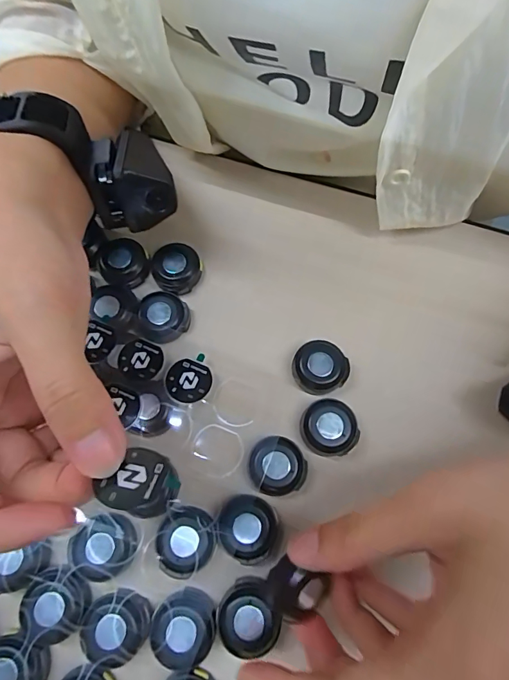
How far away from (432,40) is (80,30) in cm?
20.2

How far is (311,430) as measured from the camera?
0.723ft

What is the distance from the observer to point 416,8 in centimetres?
15.9

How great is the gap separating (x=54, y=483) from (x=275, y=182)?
0.728 feet

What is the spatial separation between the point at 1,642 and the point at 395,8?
0.315 metres

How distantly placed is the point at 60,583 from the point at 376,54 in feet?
0.907

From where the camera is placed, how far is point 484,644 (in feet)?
0.393

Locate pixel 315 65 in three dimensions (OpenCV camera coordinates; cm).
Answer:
(2.9, -13.0, 19.9)

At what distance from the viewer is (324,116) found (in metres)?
0.248

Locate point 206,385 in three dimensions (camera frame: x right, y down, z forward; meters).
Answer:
(-0.026, 0.024, 0.228)

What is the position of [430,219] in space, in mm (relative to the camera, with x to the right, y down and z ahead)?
(103, -71, 246)

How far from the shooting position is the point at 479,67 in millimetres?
162

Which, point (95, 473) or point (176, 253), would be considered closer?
point (95, 473)

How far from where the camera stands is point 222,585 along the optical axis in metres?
0.211

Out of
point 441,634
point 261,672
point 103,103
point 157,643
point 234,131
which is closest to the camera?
point 441,634

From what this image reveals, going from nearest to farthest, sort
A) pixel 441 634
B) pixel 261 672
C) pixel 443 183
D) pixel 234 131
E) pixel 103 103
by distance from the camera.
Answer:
pixel 441 634
pixel 261 672
pixel 443 183
pixel 103 103
pixel 234 131

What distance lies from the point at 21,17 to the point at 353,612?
35.4 centimetres

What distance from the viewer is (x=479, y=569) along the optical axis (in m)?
0.126

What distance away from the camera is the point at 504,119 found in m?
0.178

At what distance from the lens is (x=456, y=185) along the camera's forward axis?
0.224 m

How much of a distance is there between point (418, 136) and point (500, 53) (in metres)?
0.048

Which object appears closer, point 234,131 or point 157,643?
point 157,643

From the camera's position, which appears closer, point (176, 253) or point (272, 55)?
point (272, 55)
